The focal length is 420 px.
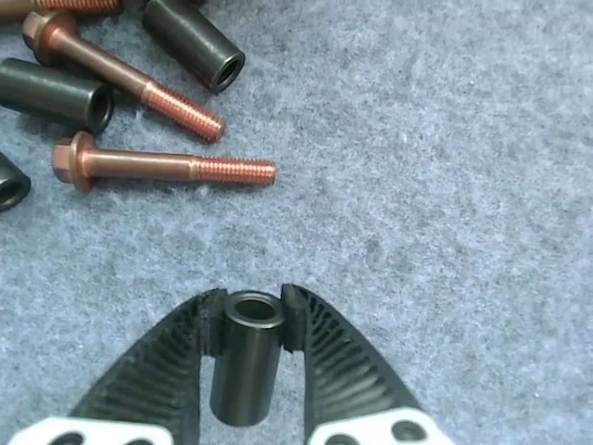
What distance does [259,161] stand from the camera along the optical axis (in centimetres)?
14.8

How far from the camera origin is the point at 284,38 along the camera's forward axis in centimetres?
15.6

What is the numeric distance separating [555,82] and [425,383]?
120 millimetres

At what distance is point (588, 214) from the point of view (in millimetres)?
154

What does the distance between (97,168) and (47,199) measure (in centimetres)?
2.7

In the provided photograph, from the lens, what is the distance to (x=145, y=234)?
15.1cm

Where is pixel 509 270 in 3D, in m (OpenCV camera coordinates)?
(0.079, 0.020, 0.153)

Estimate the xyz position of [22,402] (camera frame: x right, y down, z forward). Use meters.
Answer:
(-0.094, 0.065, 0.147)

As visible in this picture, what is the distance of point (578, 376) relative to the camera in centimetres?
15.1

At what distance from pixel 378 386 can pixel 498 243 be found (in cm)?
9.1

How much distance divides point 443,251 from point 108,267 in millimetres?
120

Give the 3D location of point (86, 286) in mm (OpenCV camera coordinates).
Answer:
(-72, 25, 150)

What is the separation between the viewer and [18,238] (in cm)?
15.1

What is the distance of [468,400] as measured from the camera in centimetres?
15.1

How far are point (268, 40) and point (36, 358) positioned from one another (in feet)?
0.461

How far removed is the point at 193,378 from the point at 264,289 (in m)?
0.063

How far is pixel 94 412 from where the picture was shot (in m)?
0.076

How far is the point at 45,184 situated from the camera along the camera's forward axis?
15.2cm
